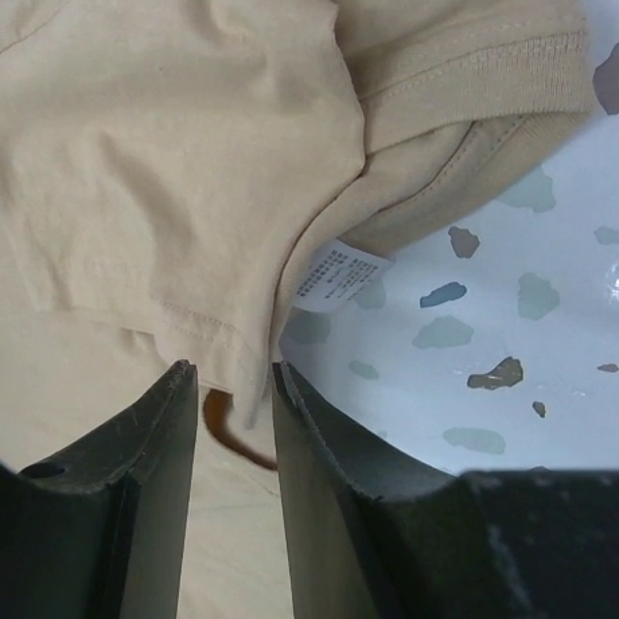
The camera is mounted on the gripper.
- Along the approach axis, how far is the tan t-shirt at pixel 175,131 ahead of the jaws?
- 9.4 cm
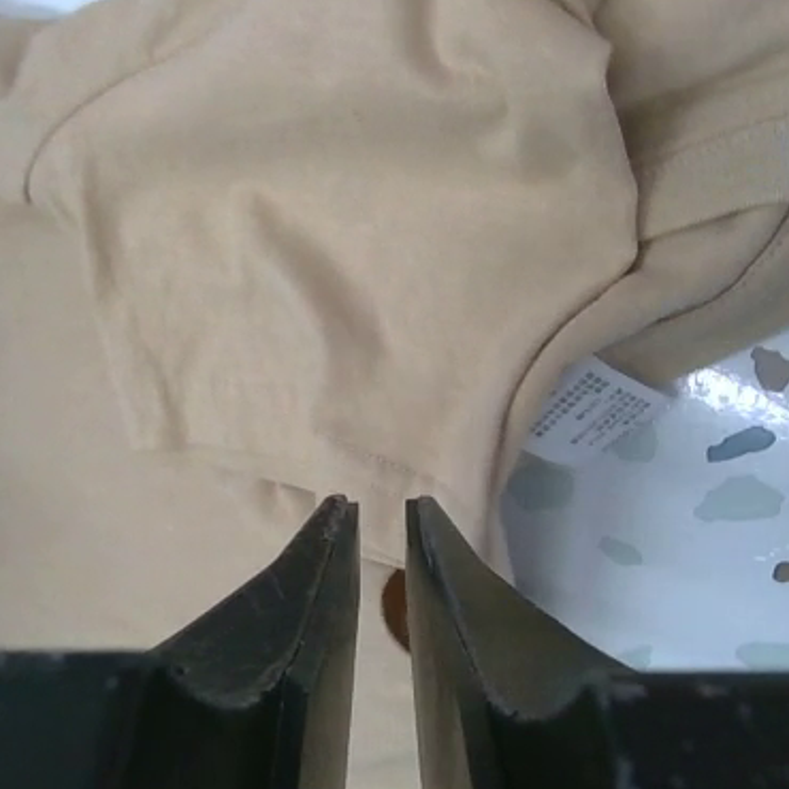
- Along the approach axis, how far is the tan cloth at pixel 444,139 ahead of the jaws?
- 9.0 cm
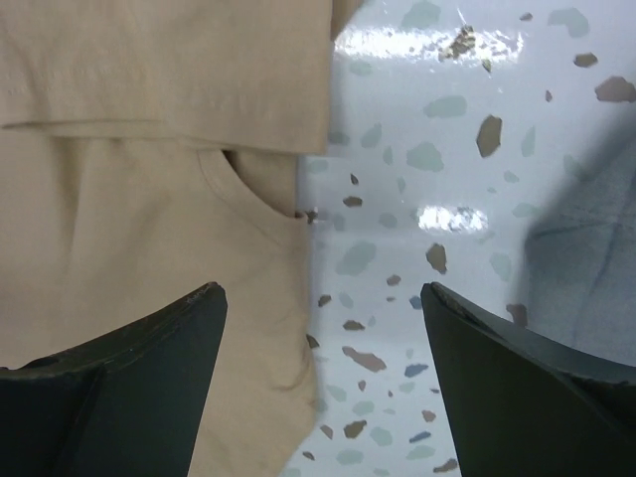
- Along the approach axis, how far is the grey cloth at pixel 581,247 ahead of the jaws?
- 3.8 cm
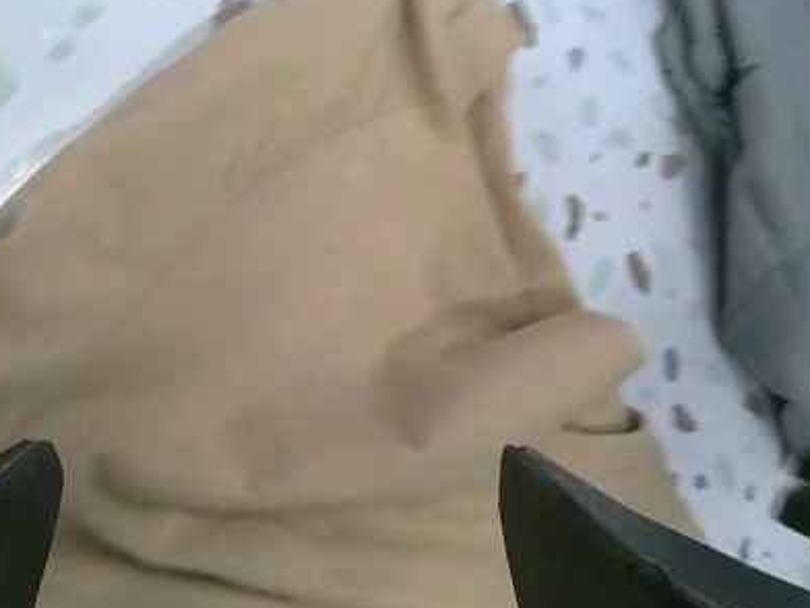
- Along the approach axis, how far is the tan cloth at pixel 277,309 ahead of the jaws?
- 8.0 cm
